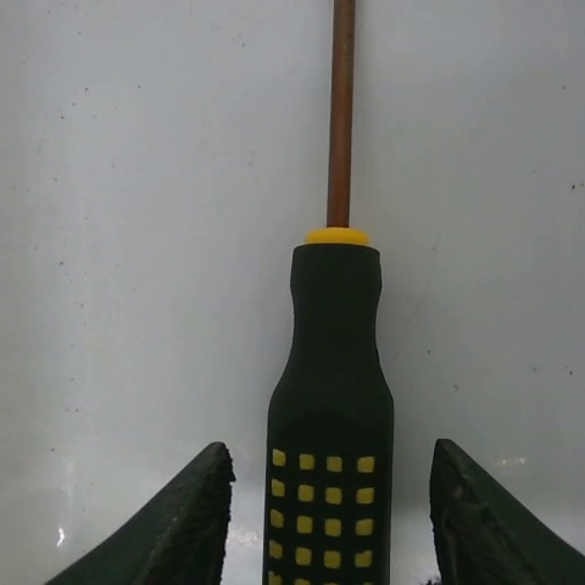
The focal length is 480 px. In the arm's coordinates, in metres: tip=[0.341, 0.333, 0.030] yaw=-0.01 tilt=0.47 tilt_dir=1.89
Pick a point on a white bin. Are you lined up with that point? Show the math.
White bin: at (98, 244)
Spot straight below the gripper: (331, 467)
Offset right in the image ≈ -0.062 m
Offset up in the image ≈ 0.047 m
Image right, in the arm's axes = (cos(yaw), sin(yaw)) = (cos(-0.01), sin(-0.01)) = (1.000, -0.010)
Image up, in the arm's axes = (-sin(yaw), cos(yaw)) = (0.010, 1.000)
Move = offset right × image right + offset up × image up = -0.062 × (1.000, -0.010) + 0.047 × (0.010, 1.000) = (-0.062, 0.048) m
Goal = tip + move = (0.341, 0.333) + (-0.062, 0.048) = (0.279, 0.381) m
Length of the move = √((-0.062)² + 0.048²) = 0.078 m
Lined up (within 0.02 m)? 0.078 ≥ 0.02, so no
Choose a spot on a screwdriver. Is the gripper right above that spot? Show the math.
Screwdriver: at (332, 378)
Spot straight below the gripper: (331, 467)
Offset right in the image ≈ 0.002 m
Offset up in the image ≈ 0.019 m
Image right, in the arm's axes = (cos(yaw), sin(yaw)) = (cos(-0.01), sin(-0.01)) = (1.000, -0.010)
Image up, in the arm's axes = (-sin(yaw), cos(yaw)) = (0.010, 1.000)
Move = offset right × image right + offset up × image up = 0.002 × (1.000, -0.010) + 0.019 × (0.010, 1.000) = (0.002, 0.019) m
Goal = tip + move = (0.341, 0.333) + (0.002, 0.019) = (0.343, 0.352) m
Length of the move = √(0.002² + 0.019²) = 0.019 m
Lined up (within 0.02 m)? 0.019 < 0.02, so yes
